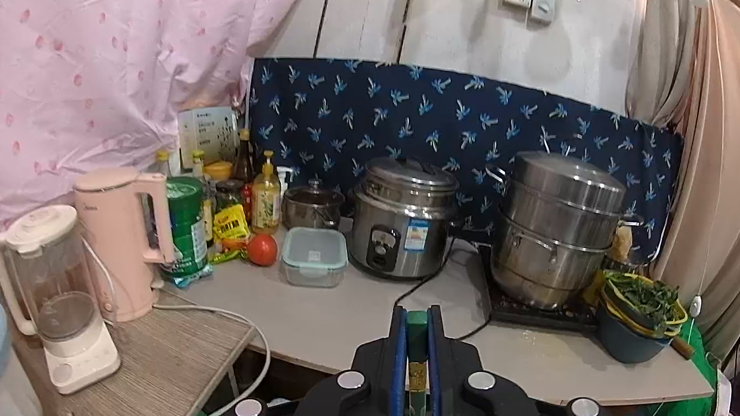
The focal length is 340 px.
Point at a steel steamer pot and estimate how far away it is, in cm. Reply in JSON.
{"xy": [557, 229], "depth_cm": 63.8}
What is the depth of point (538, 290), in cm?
69.3
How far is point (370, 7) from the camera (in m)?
0.92
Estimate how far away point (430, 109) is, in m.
0.93
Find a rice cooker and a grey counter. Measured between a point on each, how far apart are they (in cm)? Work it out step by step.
Rice cooker: pixel (405, 223), depth ≈ 74.0 cm
Grey counter: pixel (362, 310), depth ≈ 67.3 cm
Difference across the image ≈ 20.1 cm
Depth difference = 74.0 − 67.3 = 6.7 cm
Distance = √(difference across the image² + depth difference²) = √(20.1² + 6.7²) = 21.2 cm
